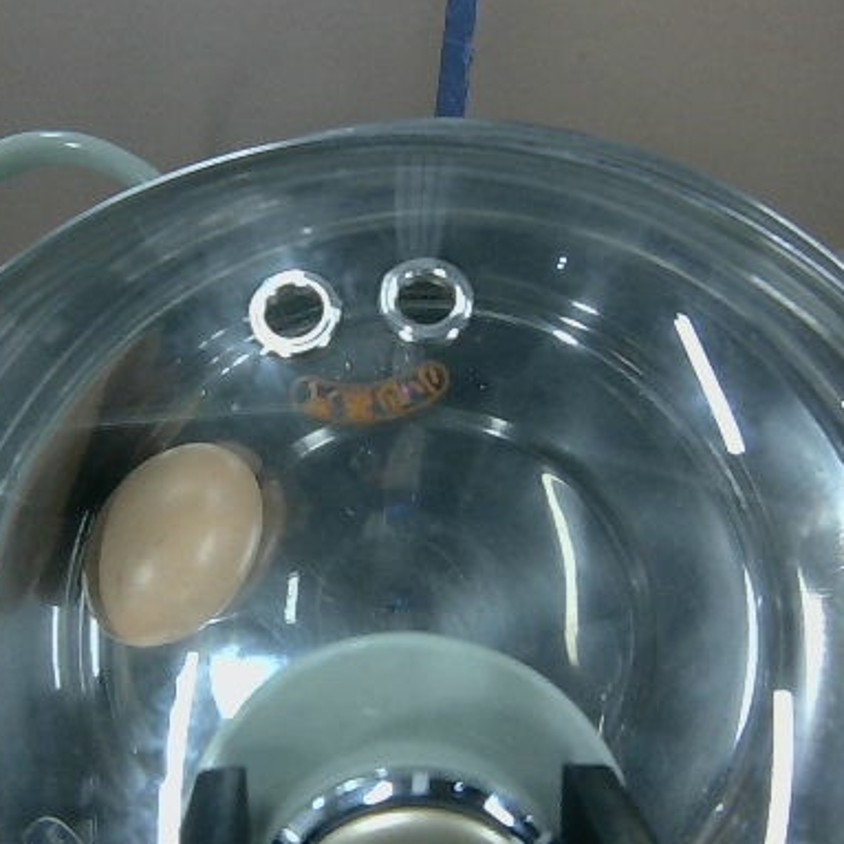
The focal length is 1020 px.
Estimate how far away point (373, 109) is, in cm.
34.1
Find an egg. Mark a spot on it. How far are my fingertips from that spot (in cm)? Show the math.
Where the fingertips would meet: at (401, 823), depth ≈ 16.0 cm
Egg: at (181, 525), depth ≈ 26.5 cm
Ahead = object depth − fingertip depth = 26.5 − 16.0 = 10.5 cm
Right of the fingertips ≈ -4.9 cm
Down from the fingertips ≈ -3.9 cm
Total distance = √(ahead² + right² + down²) = √(10.5² + (-4.9)² + (-3.9)²) = 12.2 cm
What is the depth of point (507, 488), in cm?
28.3
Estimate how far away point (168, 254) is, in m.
0.22
